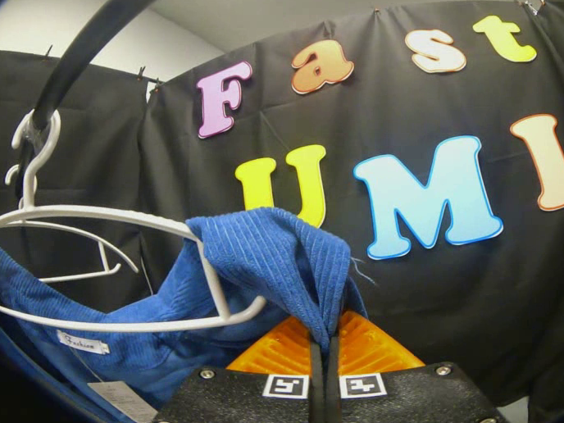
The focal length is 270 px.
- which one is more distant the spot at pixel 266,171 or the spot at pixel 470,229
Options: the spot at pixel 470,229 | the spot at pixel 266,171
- the spot at pixel 266,171
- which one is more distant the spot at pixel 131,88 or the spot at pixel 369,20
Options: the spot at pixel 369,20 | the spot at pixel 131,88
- the spot at pixel 131,88
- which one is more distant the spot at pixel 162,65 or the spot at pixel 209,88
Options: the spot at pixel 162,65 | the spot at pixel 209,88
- the spot at pixel 162,65
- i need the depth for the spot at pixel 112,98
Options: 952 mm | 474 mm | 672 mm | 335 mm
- 952 mm
